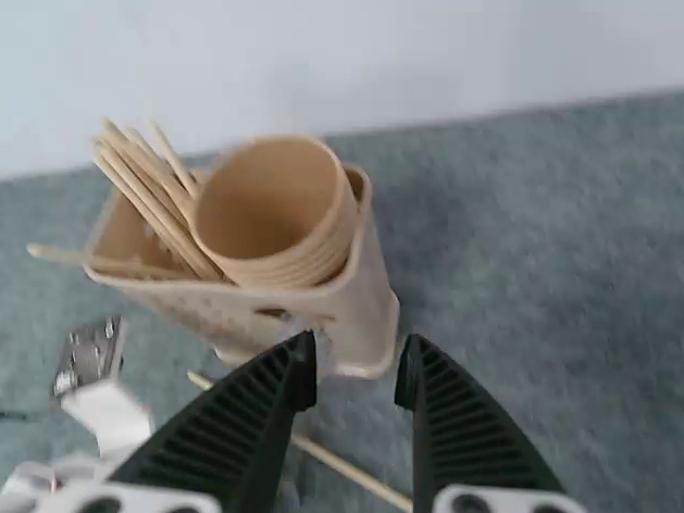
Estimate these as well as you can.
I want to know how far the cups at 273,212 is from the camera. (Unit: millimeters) 280 millimeters
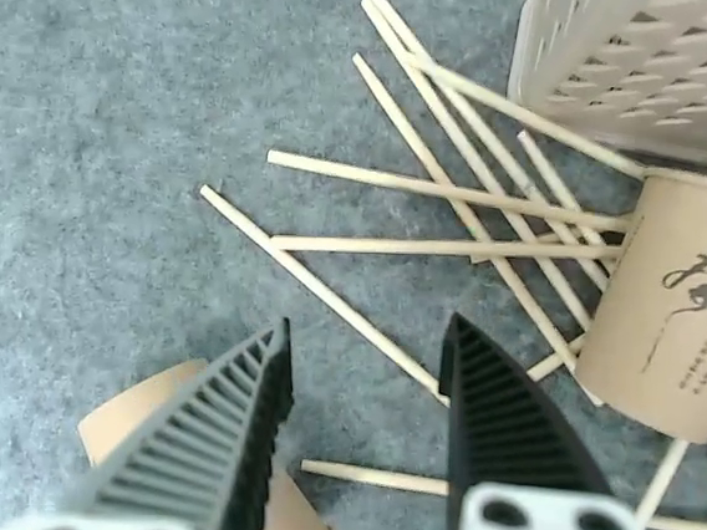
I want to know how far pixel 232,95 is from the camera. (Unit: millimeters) 250 millimeters
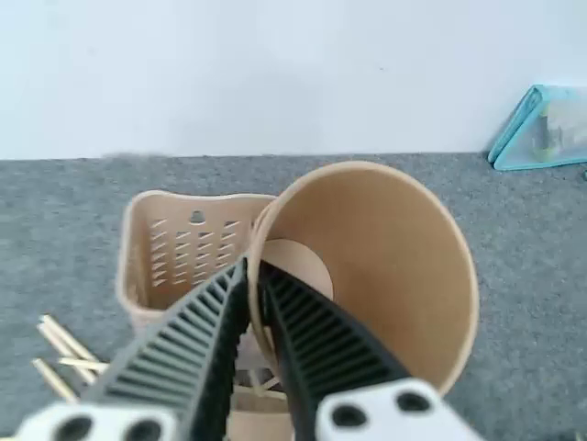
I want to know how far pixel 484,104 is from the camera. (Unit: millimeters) 555 millimeters
